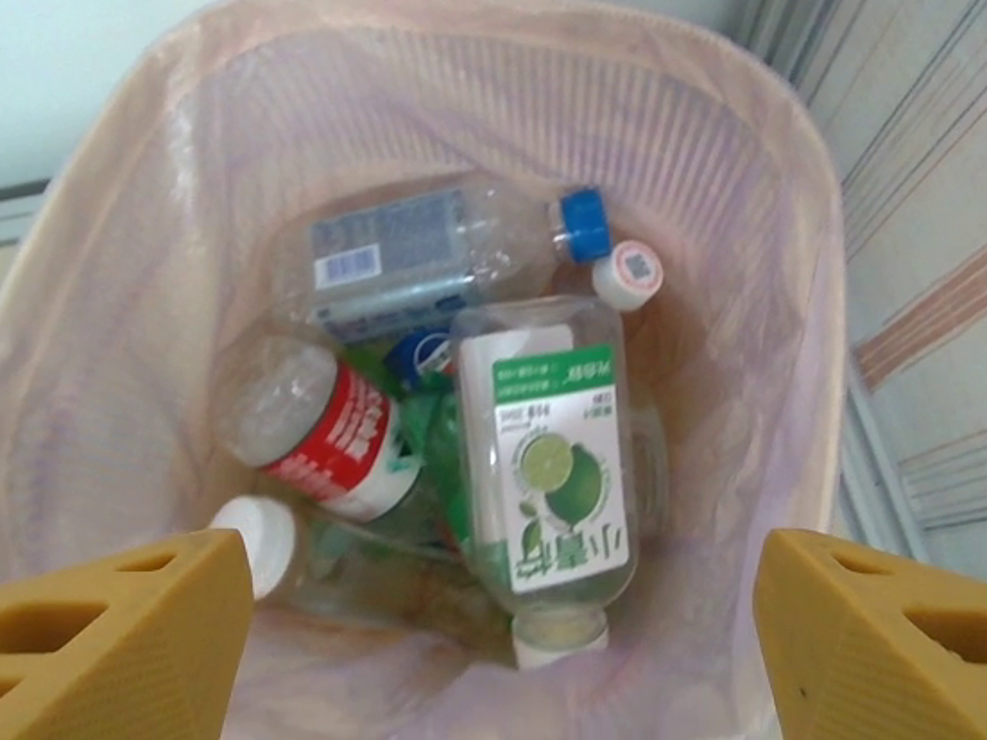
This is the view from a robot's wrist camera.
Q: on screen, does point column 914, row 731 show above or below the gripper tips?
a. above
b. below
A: b
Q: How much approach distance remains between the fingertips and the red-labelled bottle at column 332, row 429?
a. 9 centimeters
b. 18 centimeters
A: b
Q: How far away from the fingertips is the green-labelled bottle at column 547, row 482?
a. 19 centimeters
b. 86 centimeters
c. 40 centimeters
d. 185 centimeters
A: a
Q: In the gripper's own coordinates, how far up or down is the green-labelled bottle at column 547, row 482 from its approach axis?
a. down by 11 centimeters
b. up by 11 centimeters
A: a
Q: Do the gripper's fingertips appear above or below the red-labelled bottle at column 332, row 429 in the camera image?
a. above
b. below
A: b
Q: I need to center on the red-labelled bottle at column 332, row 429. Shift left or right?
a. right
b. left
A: b
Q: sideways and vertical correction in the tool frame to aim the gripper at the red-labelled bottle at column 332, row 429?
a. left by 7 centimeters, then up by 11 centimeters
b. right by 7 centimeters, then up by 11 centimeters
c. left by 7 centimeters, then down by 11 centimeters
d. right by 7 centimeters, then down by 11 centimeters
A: c
